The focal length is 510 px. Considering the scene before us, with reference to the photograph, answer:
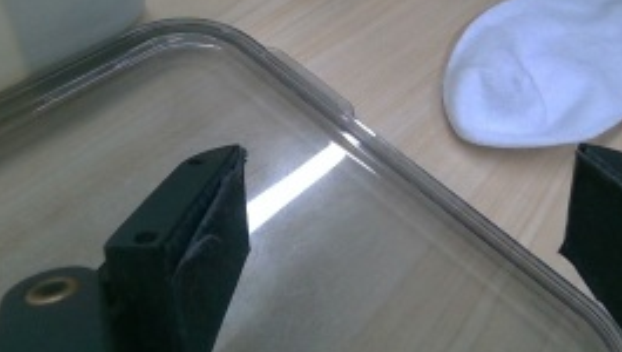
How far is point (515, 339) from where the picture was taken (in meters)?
0.151

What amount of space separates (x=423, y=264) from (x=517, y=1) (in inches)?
6.38

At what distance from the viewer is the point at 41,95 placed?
16.9cm

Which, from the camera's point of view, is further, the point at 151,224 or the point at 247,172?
the point at 247,172

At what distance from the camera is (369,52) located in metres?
0.210

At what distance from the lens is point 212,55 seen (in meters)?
0.192

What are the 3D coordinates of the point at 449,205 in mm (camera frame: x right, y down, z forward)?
(48, 10, 172)

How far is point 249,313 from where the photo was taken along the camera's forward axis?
0.471 ft

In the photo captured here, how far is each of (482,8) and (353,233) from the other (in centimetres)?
14.7

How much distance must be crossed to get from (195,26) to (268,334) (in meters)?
0.119

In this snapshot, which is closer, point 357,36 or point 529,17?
point 357,36

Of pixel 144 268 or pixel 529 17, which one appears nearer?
pixel 144 268

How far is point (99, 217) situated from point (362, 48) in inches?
4.72

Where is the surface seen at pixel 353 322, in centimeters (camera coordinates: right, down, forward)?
(1.2, 4.1, 14.6)

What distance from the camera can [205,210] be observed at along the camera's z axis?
8.1 centimetres

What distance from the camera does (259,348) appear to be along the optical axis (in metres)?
0.139

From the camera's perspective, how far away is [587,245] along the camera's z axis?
90 mm

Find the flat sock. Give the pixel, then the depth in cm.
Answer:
(578, 45), 23.6 cm
